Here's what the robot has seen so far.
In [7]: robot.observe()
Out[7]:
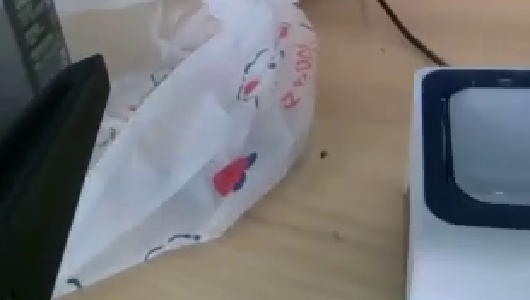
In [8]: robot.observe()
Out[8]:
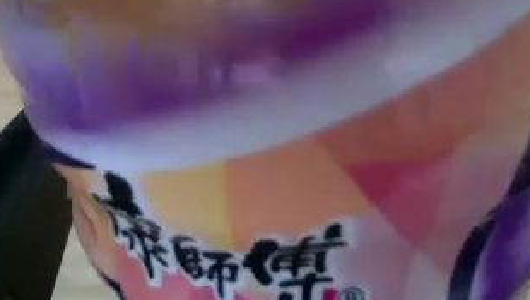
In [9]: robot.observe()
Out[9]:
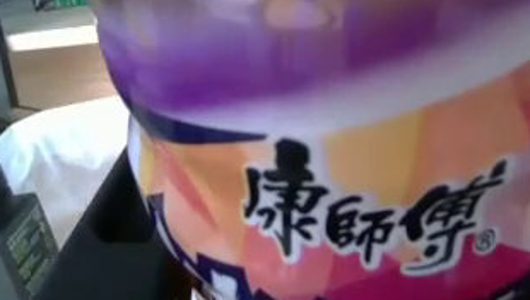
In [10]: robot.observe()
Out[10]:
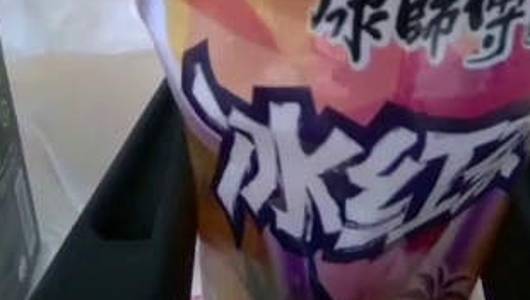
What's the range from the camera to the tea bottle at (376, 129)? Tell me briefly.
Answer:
0.066 metres, roughly.
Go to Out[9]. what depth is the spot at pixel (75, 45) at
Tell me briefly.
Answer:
0.734 metres, roughly.
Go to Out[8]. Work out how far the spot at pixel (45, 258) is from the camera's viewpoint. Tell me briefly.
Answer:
Roughly 0.094 metres from the viewpoint.
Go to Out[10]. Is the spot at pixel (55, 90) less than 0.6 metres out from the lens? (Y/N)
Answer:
Y
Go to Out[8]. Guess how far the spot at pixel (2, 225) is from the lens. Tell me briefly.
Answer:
It's 0.083 metres away.
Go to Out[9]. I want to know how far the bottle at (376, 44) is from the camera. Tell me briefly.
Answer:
It's roughly 0.052 metres from the lens.
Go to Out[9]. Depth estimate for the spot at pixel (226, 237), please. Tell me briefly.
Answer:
It's about 0.069 metres away.
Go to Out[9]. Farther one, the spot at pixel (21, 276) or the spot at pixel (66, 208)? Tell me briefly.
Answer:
That would be the spot at pixel (66, 208).
